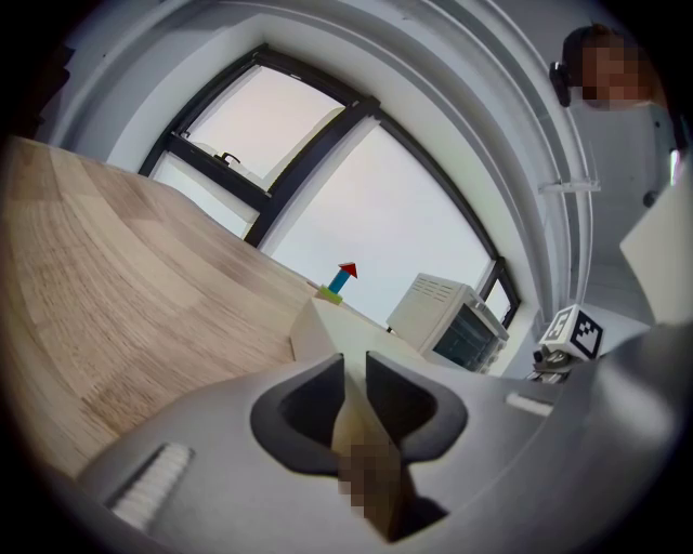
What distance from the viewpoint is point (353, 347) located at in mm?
133

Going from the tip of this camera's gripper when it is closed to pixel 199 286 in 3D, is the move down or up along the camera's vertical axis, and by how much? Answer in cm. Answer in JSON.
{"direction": "up", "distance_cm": 4.1}

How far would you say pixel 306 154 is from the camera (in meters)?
0.67

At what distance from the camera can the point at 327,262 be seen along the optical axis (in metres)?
0.90

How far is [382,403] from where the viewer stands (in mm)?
79

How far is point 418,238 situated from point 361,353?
103.5 cm

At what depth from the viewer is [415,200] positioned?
963 millimetres

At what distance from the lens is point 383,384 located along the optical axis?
80 millimetres

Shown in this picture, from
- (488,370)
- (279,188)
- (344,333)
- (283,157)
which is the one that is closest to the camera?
(344,333)

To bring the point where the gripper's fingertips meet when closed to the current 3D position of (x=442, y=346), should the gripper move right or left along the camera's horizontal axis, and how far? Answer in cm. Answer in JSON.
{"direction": "right", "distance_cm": 26.1}

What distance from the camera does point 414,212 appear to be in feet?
3.20

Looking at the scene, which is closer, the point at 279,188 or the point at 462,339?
the point at 462,339

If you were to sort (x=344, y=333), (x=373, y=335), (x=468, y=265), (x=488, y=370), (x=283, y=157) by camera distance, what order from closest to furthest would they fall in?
(x=344, y=333) < (x=373, y=335) < (x=488, y=370) < (x=283, y=157) < (x=468, y=265)

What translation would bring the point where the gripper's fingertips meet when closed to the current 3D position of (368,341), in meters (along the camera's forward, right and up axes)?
(0.046, 0.011, -0.012)

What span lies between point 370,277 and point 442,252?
58.2cm

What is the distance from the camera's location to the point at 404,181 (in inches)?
36.37

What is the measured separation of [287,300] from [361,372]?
0.23 m

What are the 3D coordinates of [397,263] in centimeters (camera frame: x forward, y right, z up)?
(100.5, 30.5, 7.9)

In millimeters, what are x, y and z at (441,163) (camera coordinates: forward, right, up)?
(879, 611, 751)

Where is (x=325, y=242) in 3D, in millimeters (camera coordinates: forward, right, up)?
(880, -134, 182)

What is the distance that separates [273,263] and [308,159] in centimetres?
56.7

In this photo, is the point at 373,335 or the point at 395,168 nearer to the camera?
the point at 373,335

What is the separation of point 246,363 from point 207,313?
6.6cm

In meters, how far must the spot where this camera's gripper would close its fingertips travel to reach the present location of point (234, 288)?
0.20

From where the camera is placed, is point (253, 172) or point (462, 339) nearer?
point (462, 339)

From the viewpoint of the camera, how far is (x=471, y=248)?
1.16m

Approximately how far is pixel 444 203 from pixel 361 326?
1.21 meters
